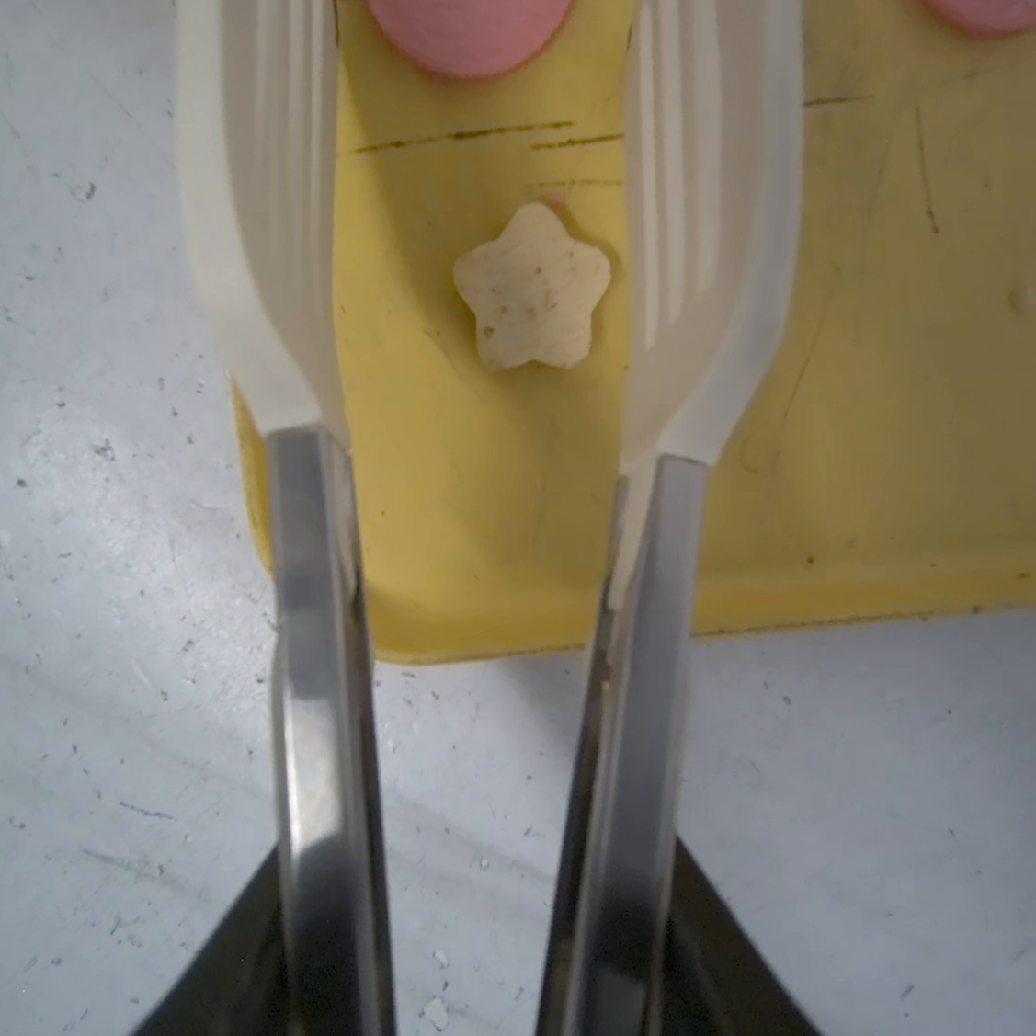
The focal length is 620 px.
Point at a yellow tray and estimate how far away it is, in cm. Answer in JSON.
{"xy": [1014, 432], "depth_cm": 13.8}
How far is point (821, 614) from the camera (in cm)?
13.7
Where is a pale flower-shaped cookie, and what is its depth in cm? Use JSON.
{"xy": [530, 279], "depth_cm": 12.4}
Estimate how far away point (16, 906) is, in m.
0.150
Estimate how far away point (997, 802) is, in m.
0.156
